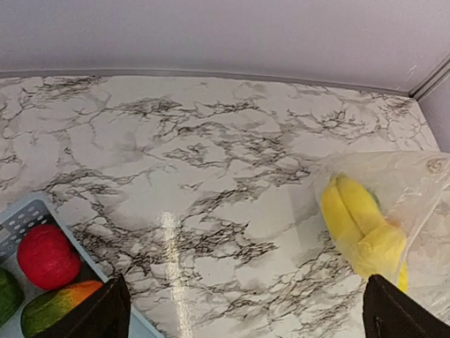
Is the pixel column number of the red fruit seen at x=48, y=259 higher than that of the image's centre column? no
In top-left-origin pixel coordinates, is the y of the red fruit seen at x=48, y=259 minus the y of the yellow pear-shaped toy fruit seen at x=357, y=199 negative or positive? positive
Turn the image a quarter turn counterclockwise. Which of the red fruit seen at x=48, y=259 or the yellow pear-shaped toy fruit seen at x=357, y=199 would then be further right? the red fruit
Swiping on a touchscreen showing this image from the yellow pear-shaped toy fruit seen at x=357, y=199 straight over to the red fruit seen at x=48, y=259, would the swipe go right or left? left
